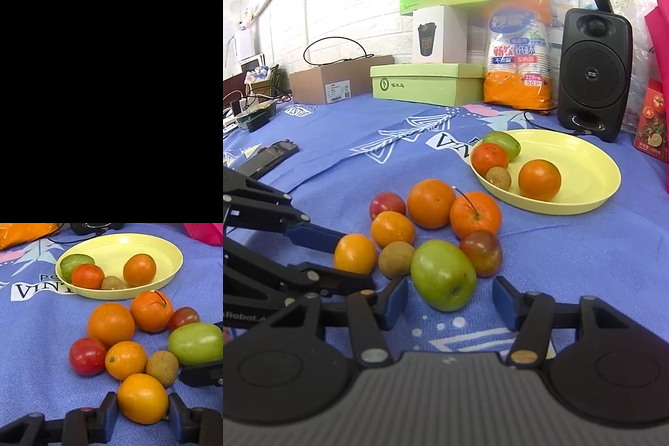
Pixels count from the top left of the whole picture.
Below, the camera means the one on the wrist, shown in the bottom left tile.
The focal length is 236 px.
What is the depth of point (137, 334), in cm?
22.6
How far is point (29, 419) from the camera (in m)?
0.088
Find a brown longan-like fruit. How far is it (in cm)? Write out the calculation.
Position in the image: (161, 368)
Opposite edges: (149, 356), (177, 377)
Span in the image = sqrt((177 - 149)^2 + (377 - 356)^2) = 35 px
Actual span: about 2.6 cm
Depth = focal length * actual span / span in the image = 236 * 2.6 / 35 = 17.5 cm
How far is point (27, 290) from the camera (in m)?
0.281
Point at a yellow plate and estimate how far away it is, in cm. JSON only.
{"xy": [165, 254], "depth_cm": 35.3}
